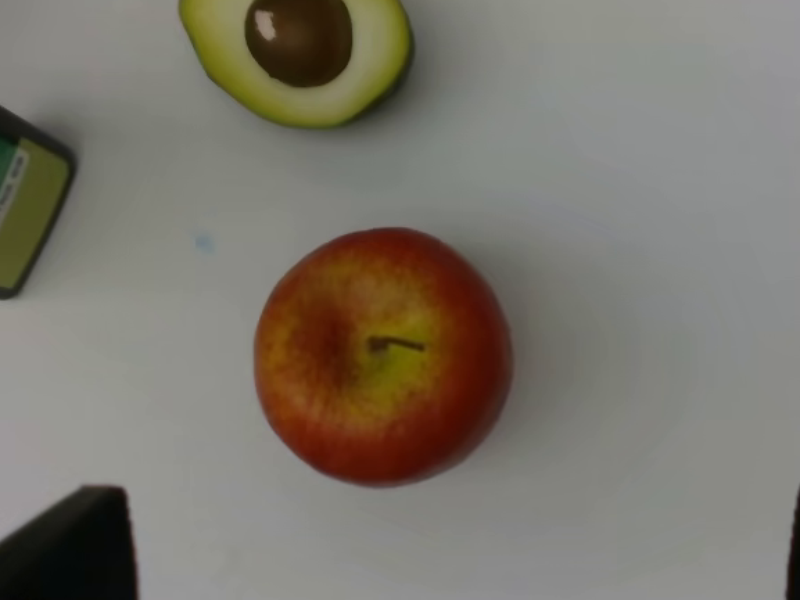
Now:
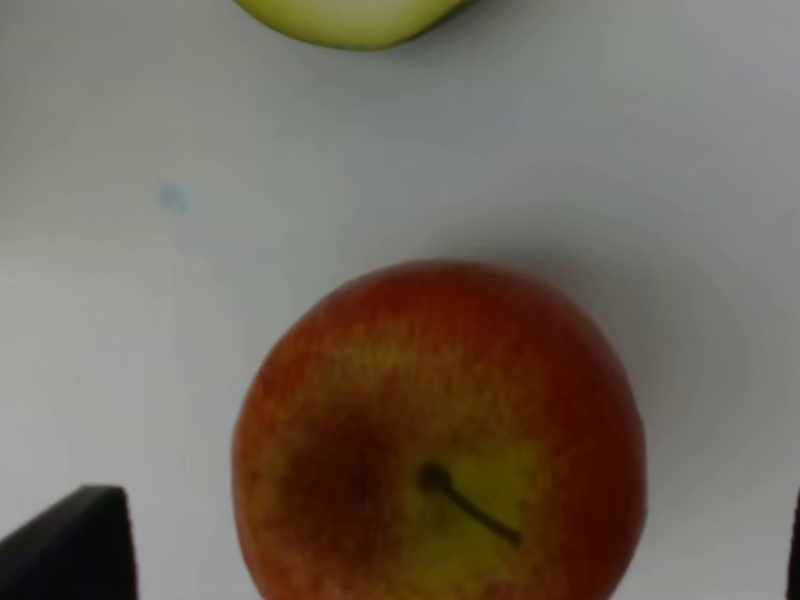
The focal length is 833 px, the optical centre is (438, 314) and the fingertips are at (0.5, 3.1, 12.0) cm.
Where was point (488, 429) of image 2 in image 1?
[405, 306]
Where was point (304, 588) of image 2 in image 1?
[301, 405]
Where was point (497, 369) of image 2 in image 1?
[407, 269]
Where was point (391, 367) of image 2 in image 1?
[347, 275]
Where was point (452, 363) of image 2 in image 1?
[381, 268]
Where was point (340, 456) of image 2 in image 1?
[320, 329]
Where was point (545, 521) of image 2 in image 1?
[441, 352]
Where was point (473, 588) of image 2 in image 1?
[401, 393]
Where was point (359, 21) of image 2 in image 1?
[322, 110]
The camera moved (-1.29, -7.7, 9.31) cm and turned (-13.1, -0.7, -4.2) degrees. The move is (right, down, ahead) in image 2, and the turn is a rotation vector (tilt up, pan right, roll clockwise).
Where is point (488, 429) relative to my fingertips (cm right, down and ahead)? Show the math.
Same point in image 1: (405, 306)
Lens distortion: small
With the camera's turn undone = (405, 306) rotated by (13.1, 0.7, 4.2) degrees = (422, 110)
Shift in y = 110 − 429 = -319 px
Pixels from centre = 110 − 314 = -204 px
Depth = (focal length × move down − pixels from centre × move ahead) ÷ shift = (833 × (-7.7) − (-204) × 9.31) ÷ (-319) = (-6414.1 − (-1899.24)) ÷ (-319) = -4514.86 ÷ (-319) = 14.2 cm
Right of the camera = (x − centre x) × depth ÷ focal length = (488 − 438) × 14.2 ÷ 833 = 0.9 cm
Down from the camera = (y − centre y) × depth ÷ focal length = (429 − 314) × 14.2 ÷ 833 = 2.0 cm
Offset = (right, down, depth) − fingertips = (0.9, 2.0, 14.2) − (0.5, 3.1, 12.0) = (0.4, -1.1, 2.2) cm
Between the fingers? no
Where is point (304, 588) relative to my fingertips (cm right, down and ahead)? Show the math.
Same point in image 1: (301, 405)
Lens distortion: small
With the camera's turn undone = (301, 405) rotated by (13.1, 0.7, 4.2) degrees = (312, 204)
Shift in y = 204 − 588 = -384 px
Pixels from centre = 204 − 314 = -110 px
Depth = (focal length × move down − pixels from centre × move ahead) ÷ shift = (833 × (-7.7) − (-110) × 9.31) ÷ (-384) = (-6414.1 − (-1024.1)) ÷ (-384) = -5390 ÷ (-384) = 14.0 cm
Right of the camera = (x − centre x) × depth ÷ focal length = (304 − 438) × 14.0 ÷ 833 = -2.3 cm
Down from the camera = (y − centre y) × depth ÷ focal length = (588 − 314) × 14.0 ÷ 833 = 4.6 cm
Offset = (right, down, depth) − fingertips = (-2.3, 4.6, 14.0) − (0.5, 3.1, 12.0) = (-2.8, 1.5, 2.0) cm
Between the fingers? no
